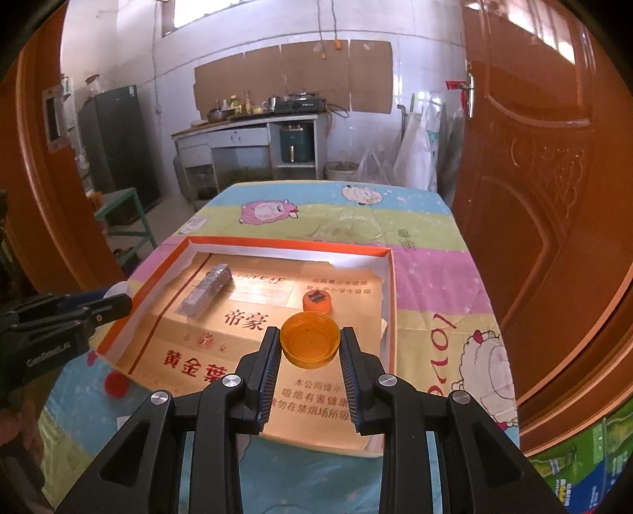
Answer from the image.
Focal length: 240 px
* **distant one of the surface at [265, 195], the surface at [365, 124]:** the surface at [365, 124]
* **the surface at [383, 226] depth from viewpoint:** 393 millimeters
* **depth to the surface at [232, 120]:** 1418 millimeters
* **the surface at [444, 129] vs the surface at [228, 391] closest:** the surface at [228, 391]
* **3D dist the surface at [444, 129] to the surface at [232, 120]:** 1411 millimeters
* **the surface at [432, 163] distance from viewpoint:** 1143 millimeters
